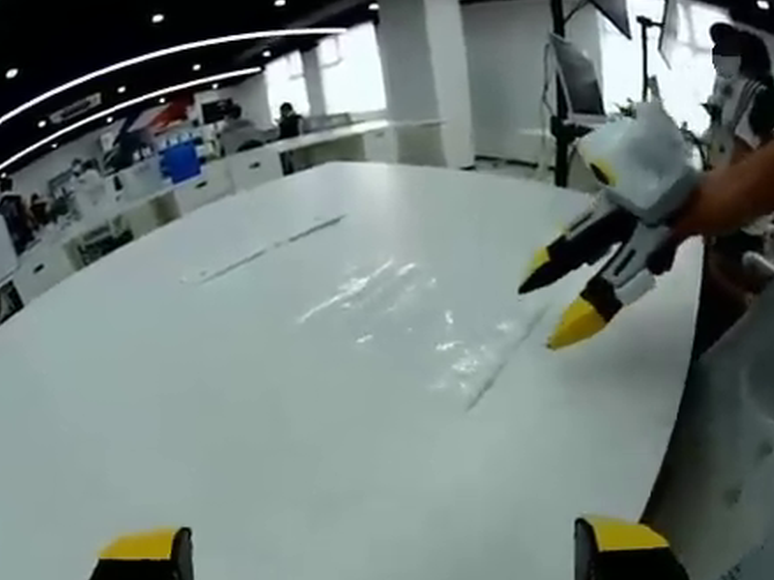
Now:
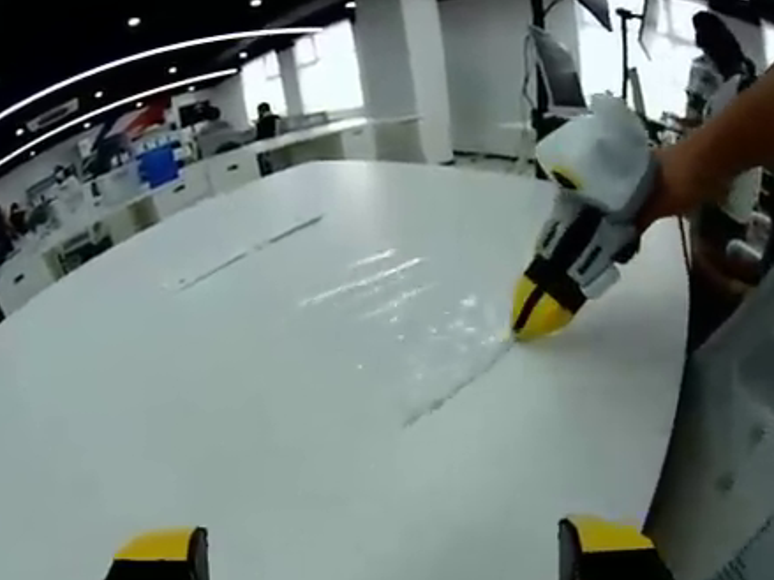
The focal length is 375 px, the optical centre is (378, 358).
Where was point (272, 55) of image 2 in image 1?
[296, 55]
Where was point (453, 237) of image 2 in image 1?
[472, 241]
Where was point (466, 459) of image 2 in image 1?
[476, 459]
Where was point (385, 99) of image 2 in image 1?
[407, 102]
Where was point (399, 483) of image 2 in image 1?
[409, 480]
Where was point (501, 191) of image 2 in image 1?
[521, 197]
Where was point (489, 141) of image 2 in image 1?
[510, 147]
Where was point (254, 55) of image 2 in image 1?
[278, 54]
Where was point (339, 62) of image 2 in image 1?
[362, 64]
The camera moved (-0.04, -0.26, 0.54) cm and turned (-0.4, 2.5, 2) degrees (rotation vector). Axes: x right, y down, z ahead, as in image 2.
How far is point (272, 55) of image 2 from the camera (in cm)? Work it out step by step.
In image 1: (296, 55)
Lens distortion: too large to triangulate
Depth by eye ≈ 453.5 cm
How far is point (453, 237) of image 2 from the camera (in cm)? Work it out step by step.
In image 1: (472, 241)
Lens distortion: small
With the camera's turn undone = (472, 241) rotated by (0.4, -2.5, -2) degrees = (451, 236)
Shift in x = 451 - 453 = -2 px, too small to triangulate
Depth by eye ≈ 49.4 cm
